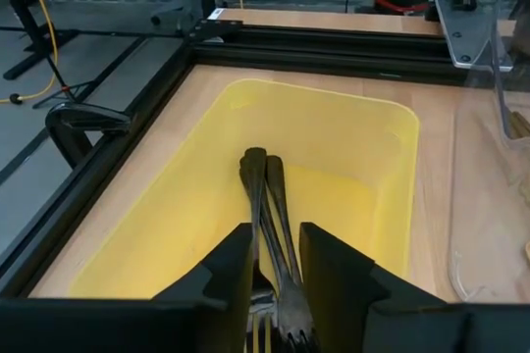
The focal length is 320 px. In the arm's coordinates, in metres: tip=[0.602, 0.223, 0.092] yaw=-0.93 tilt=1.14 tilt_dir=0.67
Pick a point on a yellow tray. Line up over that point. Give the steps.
Yellow tray: at (390, 108)
Spot straight below the gripper: (274, 328)
Error right in the image ~ 0.080 m
Error up in the image ~ 0.107 m
Image right, in the arm's axes = (cos(yaw), sin(yaw)) = (cos(-0.93), sin(-0.93)) = (0.598, -0.802)
Image up, in the arm's axes = (-sin(yaw), cos(yaw)) = (0.802, 0.598)
Move = error right * image right + error up * image up = 0.080 * (0.598, -0.802) + 0.107 * (0.802, 0.598) = (0.134, 0.000) m
Target = tip + move = (0.602, 0.223) + (0.134, 0.000) = (0.736, 0.223) m
Length of the move = sqrt(0.134**2 + 0.000**2) = 0.134 m
Already lined up (within 0.02 m)? 0.134 >= 0.02, so no
